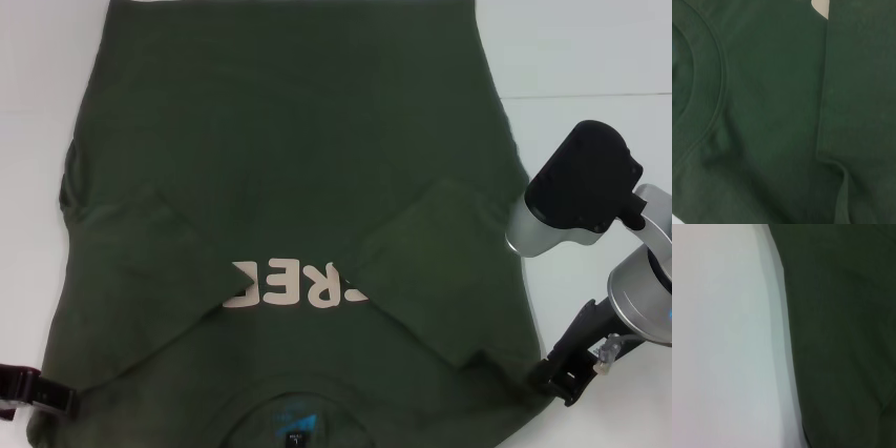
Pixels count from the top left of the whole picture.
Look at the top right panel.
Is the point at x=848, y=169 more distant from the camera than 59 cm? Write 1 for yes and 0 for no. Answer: 0
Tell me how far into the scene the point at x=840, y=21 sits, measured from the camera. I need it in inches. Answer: 10.7 in
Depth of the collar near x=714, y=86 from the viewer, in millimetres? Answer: 270 mm
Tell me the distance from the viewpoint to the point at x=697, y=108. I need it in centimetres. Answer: 26.5 cm
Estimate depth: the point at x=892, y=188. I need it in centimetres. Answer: 24.0 cm
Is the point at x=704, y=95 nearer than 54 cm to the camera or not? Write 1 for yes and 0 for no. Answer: 1
